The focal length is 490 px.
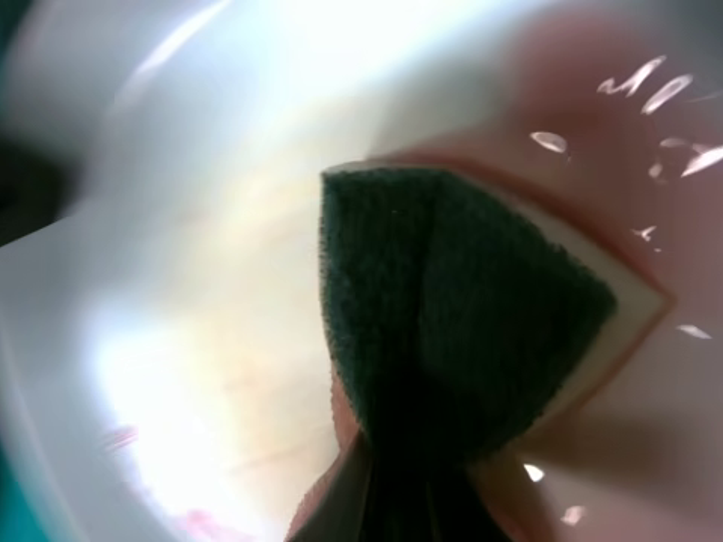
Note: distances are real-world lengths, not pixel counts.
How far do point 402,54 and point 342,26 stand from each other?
0.047 ft

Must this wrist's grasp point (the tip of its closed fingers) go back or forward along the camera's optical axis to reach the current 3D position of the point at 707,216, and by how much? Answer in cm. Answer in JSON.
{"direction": "back", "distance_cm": 1.8}

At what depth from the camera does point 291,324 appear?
0.377ft

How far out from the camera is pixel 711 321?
7.9 centimetres

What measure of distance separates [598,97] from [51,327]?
0.153 metres

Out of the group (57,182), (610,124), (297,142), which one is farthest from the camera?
(57,182)

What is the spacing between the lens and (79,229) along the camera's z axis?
0.444 feet

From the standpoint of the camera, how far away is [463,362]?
3.12 inches

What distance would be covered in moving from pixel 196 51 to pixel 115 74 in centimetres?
2.5

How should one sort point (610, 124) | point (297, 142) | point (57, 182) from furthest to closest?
point (57, 182) > point (297, 142) > point (610, 124)

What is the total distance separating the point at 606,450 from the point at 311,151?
8.4cm

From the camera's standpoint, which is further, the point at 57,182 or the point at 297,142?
the point at 57,182

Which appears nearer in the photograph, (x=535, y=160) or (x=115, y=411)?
(x=535, y=160)

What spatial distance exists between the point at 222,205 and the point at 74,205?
47 millimetres

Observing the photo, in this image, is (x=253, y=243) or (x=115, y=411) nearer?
(x=253, y=243)

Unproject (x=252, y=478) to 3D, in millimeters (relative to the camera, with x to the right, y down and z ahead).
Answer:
(-28, 54, 129)

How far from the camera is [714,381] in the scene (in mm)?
81

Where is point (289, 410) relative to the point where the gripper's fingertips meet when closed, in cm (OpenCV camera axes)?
(-2.4, -0.1, 2.5)

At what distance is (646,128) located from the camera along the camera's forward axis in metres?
0.078

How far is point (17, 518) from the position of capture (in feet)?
0.588

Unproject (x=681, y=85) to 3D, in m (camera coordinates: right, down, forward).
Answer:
(0.052, -0.030, 0.075)

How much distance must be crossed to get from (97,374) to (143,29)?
0.093 metres

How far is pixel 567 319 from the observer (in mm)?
82

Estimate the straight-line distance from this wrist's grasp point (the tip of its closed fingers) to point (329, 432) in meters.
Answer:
0.027

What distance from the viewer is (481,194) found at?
0.084m

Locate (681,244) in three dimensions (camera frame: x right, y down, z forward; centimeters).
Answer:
(5.5, -0.5, 7.9)

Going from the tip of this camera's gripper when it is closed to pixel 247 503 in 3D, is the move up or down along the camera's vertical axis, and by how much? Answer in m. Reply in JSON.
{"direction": "down", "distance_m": 0.027}
